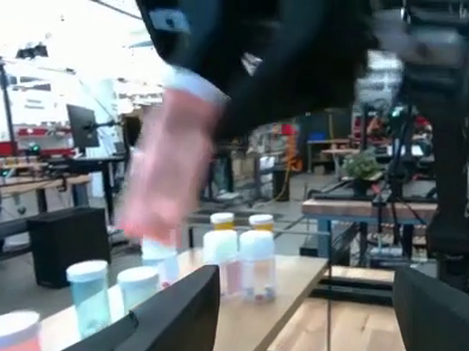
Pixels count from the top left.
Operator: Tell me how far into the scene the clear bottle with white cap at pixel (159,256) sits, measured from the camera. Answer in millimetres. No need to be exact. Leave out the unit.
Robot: 382
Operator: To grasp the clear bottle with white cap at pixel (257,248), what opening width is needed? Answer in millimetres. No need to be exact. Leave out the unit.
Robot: 30
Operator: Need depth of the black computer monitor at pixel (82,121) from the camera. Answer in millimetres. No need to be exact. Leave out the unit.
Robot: 4079
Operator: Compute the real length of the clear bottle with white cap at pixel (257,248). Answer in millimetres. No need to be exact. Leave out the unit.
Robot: 66
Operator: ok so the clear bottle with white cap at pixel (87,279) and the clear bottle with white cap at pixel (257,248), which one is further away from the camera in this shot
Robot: clear bottle with white cap at pixel (257,248)
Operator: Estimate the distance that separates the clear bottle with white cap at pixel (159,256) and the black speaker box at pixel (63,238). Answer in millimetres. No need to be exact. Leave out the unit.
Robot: 2866
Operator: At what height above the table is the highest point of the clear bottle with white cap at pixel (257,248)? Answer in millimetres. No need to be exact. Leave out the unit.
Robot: 206
